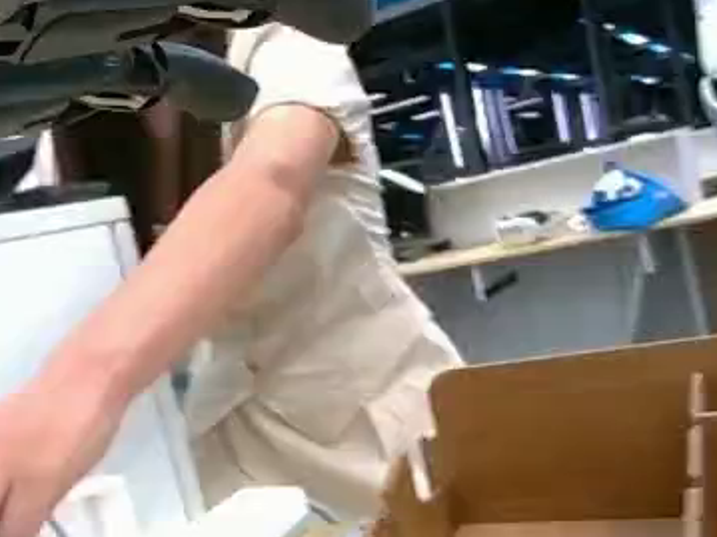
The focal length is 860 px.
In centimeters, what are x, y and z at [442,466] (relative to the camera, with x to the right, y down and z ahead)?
(3.1, 7.2, 30.8)

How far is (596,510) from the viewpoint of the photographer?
29.3 cm

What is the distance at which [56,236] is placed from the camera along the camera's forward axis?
21.33 inches

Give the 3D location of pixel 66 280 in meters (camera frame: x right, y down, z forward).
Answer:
(-0.184, 0.008, 0.542)

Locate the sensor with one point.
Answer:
[104,530]

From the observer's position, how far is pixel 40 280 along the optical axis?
52.5cm

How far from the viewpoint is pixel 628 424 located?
0.927 feet

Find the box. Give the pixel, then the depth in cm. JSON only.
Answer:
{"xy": [554, 432], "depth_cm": 29.2}

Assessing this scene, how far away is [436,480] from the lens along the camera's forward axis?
306mm

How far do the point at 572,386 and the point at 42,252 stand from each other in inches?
14.36

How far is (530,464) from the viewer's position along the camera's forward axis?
0.977 feet

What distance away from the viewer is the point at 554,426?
0.29 metres

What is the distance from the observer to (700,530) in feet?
0.71
